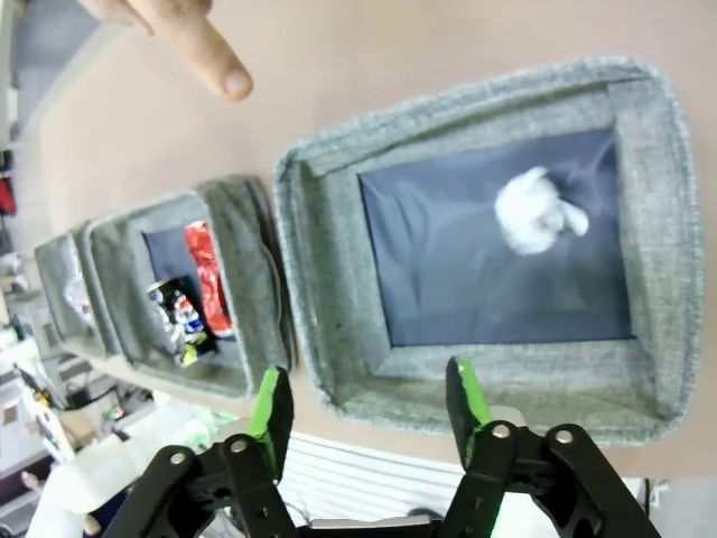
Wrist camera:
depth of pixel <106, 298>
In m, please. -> Close to 0.509 meters.
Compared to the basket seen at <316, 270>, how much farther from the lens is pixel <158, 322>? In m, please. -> It's 0.230 meters farther away.
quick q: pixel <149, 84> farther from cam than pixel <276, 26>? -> Yes
